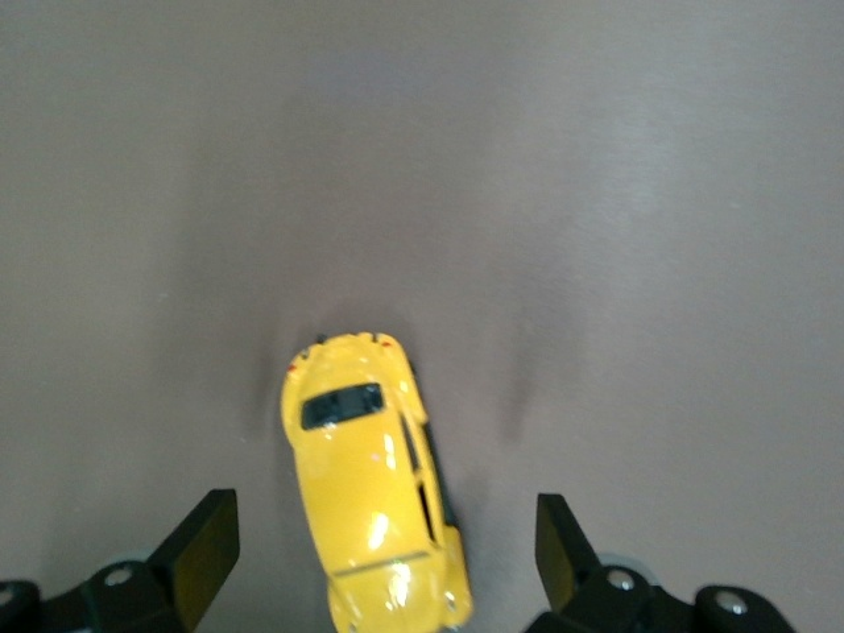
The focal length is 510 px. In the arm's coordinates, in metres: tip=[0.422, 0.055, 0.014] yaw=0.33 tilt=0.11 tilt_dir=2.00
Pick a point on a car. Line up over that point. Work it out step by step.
Car: pixel (363, 475)
Where the gripper would land: (391, 504)
Gap right in the picture ≈ -0.009 m
Gap up in the picture ≈ 0.011 m
Picture right, in the arm's axes = (cos(yaw), sin(yaw)) = (cos(0.33), sin(0.33)) = (0.946, 0.324)
Picture up, in the arm's axes = (-sin(yaw), cos(yaw)) = (-0.324, 0.946)
Move = gap right × picture right + gap up × picture up = -0.009 × (0.946, 0.324) + 0.011 × (-0.324, 0.946) = (-0.012, 0.007) m
Goal = tip + move = (0.422, 0.055) + (-0.012, 0.007) = (0.410, 0.062) m
Distance to move = √((-0.012)² + 0.007²) = 0.014 m
Lined up before the move (within 0.02 m)? 0.014 < 0.02, so yes
